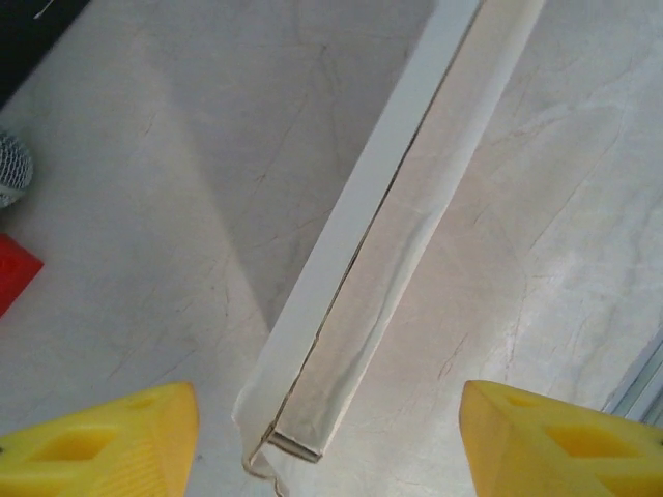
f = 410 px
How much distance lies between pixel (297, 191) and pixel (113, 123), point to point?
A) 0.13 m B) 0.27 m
A) 0.13 m
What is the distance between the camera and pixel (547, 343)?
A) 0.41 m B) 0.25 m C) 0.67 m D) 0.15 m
B) 0.25 m
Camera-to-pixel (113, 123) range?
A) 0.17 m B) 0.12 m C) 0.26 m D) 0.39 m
C) 0.26 m
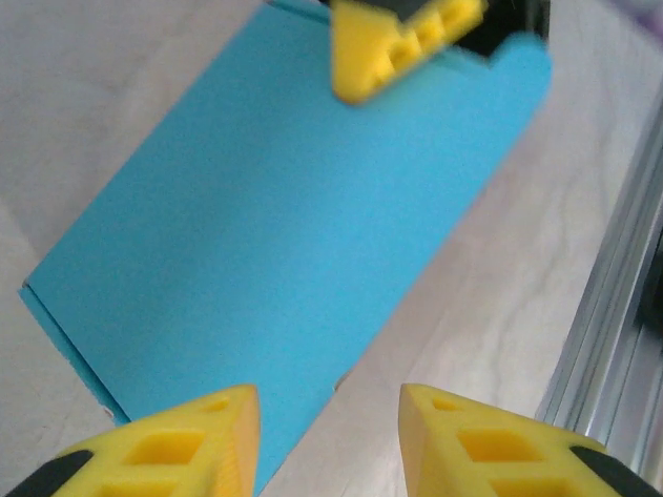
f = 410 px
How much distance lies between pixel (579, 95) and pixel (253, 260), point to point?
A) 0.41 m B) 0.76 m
A) 0.41 m
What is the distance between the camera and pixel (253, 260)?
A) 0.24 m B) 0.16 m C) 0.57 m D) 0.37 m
B) 0.16 m
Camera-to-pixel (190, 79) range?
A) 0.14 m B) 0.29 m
B) 0.29 m
